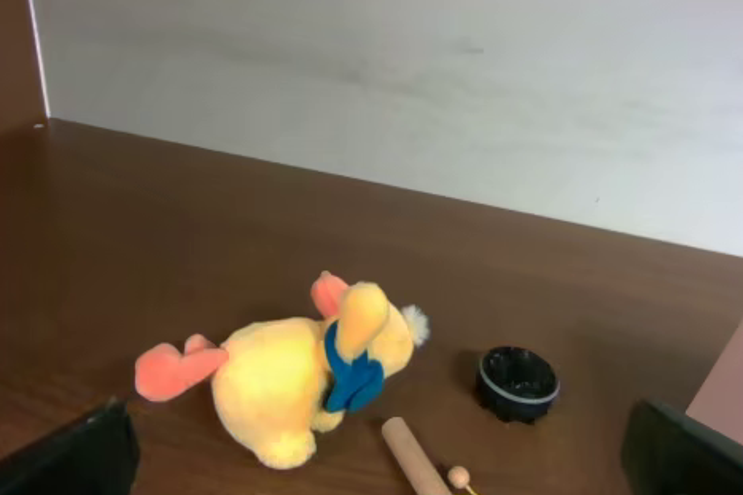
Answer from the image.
The correct sideways move for the gripper to avoid the wooden handle at 422,475 is to the left.
Horizontal side of the yellow plush duck at 298,370 where the fingertips appear: right
Vertical direction of the yellow plush duck at 298,370 from the wooden handle at 422,475 in the frame: up
